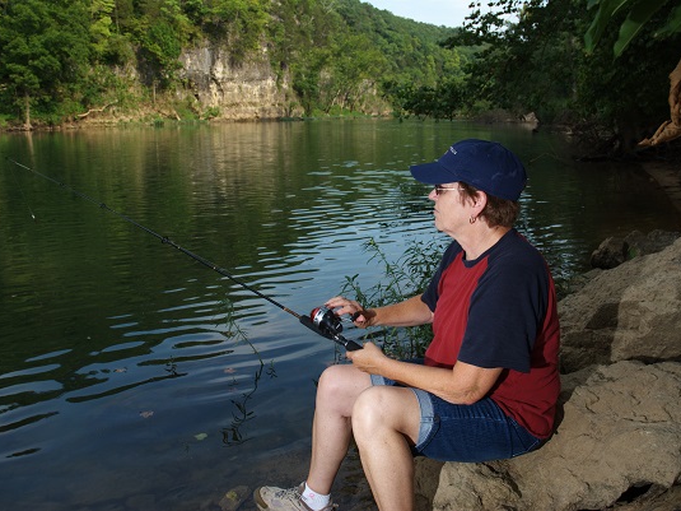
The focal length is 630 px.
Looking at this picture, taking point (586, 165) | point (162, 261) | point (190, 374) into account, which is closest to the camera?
point (190, 374)

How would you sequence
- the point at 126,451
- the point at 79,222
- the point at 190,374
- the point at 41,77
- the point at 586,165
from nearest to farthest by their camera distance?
the point at 126,451
the point at 190,374
the point at 79,222
the point at 586,165
the point at 41,77

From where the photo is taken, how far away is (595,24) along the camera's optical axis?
2.14m

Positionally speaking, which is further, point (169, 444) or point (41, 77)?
point (41, 77)

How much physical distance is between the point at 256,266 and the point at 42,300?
10.6 ft

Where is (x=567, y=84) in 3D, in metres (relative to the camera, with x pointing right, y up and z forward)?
(7.63, 5.74, 21.37)

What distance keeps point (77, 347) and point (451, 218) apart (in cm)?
538

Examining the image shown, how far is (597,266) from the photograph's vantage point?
10.0 metres

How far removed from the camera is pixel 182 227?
545 inches

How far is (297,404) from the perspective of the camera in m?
5.43

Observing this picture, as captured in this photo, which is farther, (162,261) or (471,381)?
(162,261)

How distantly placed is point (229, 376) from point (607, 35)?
12053 mm

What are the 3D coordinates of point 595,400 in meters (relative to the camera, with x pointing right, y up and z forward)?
(1.30, -0.74, 3.23)

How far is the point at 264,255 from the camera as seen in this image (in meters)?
11.2

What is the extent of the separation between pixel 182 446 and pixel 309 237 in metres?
8.22

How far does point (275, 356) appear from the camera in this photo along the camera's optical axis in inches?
258

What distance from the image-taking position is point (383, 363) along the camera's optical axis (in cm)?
286

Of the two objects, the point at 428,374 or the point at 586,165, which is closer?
the point at 428,374

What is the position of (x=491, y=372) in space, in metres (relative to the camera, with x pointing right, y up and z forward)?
(0.61, -0.47, 2.56)

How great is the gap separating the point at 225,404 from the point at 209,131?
54981 millimetres

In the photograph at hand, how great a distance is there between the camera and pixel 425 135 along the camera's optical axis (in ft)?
159

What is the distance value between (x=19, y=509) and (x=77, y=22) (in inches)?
2649

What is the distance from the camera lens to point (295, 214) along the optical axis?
51.1 feet
